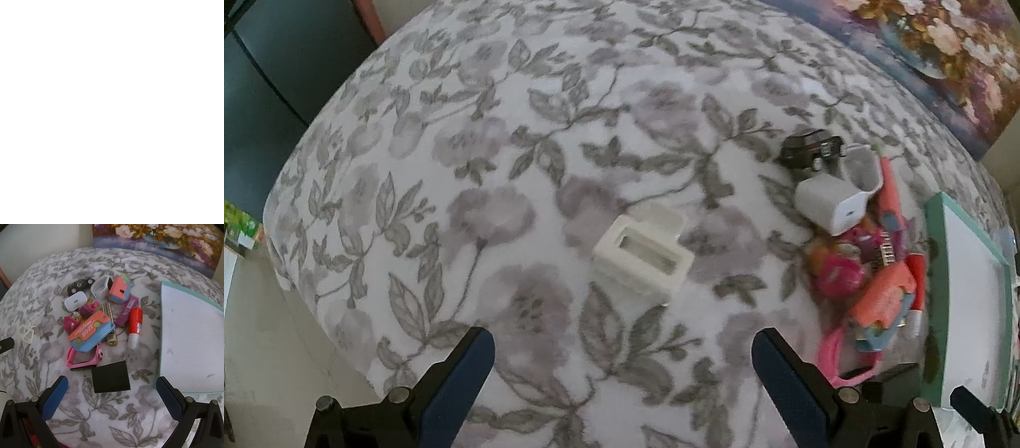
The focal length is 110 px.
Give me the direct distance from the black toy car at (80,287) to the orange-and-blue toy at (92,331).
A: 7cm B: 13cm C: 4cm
B
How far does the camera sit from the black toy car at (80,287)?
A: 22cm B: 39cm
A
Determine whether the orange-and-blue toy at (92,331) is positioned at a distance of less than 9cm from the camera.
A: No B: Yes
A
